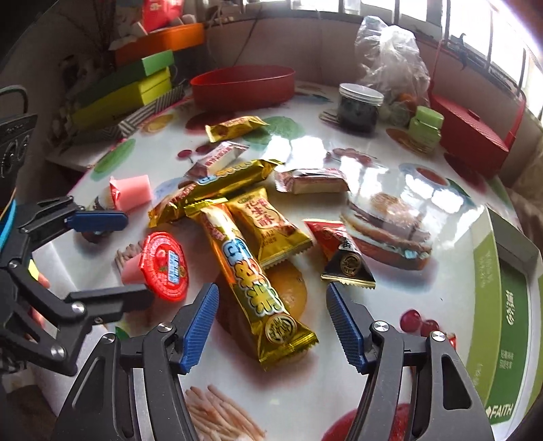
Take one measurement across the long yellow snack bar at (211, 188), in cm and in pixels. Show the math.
Physical span: about 2.0 cm
Endpoints: (206, 176), (216, 197)
Span in the image = sqrt((216 - 206)^2 + (197 - 176)^2) = 23 px
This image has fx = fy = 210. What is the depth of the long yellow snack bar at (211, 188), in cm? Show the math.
Distance from the camera = focal length * physical span / span in the image = 210 * 2.0 / 23 = 18.3 cm
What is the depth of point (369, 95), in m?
0.230
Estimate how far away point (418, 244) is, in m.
0.153
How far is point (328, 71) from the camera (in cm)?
41.7
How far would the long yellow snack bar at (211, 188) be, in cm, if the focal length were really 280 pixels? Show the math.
Distance from the camera = focal length * physical span / span in the image = 280 * 2.0 / 23 = 24.3 cm
